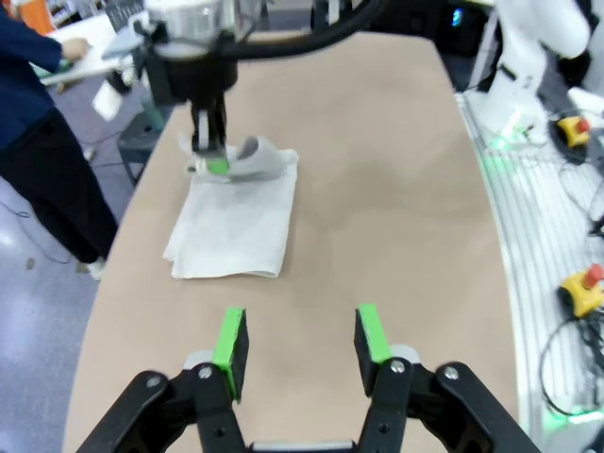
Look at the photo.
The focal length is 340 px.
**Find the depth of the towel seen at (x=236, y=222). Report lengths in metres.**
0.501 m

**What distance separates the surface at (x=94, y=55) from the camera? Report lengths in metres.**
0.920 m

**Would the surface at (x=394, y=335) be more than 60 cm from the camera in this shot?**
no

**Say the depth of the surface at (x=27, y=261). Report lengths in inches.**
60.4 in

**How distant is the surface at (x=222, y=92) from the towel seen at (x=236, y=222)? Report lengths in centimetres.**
22.3 cm

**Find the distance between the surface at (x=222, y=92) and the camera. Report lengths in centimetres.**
31.6 cm

